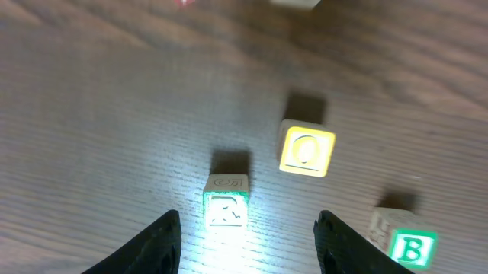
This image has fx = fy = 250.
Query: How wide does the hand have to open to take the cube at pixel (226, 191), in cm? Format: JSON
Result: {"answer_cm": 2.9}
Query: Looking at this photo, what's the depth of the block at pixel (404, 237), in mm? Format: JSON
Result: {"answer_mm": 168}
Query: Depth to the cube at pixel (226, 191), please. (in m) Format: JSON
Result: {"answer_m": 0.162}
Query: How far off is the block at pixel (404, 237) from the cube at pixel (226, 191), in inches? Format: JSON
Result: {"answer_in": 5.0}
